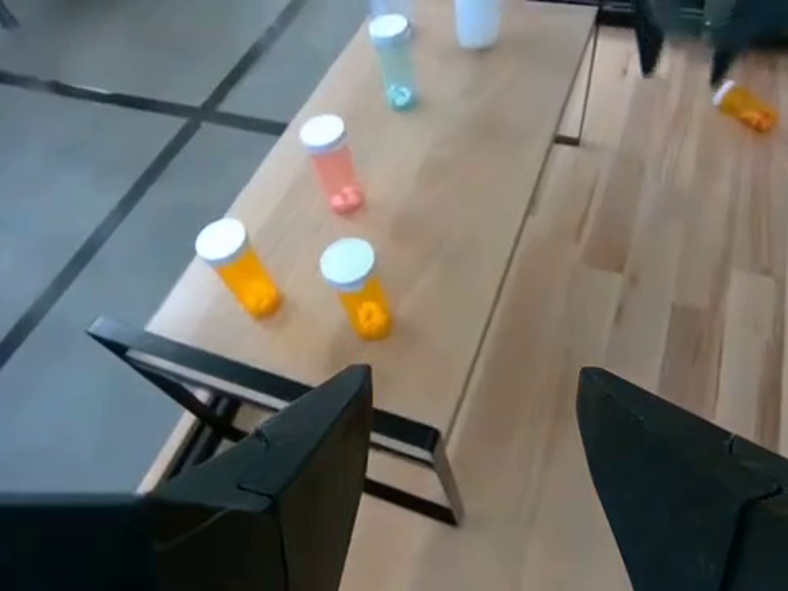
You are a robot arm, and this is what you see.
1. If a scanner bar swept this photo starting at its right side, which would it pass over sooner, the orange bottle at (x=737, y=104) or the pink medicine bottle at (x=322, y=133)?
the orange bottle
2. If a grasp were aimed at the exact centre of this view, on which side of the orange bottle at (x=737, y=104) would the gripper close, right or left?
left
3. Suppose a depth-based mist overlay is applied to the picture. Which of the pink medicine bottle at (x=322, y=133) or the orange bottle at (x=737, y=104) would be hidden less by the mist?
the pink medicine bottle
4. In a depth image where larger numbers mean farther from the camera, which would have the larger value, the orange bottle at (x=737, y=104) or the pink medicine bottle at (x=322, y=133)?
the orange bottle
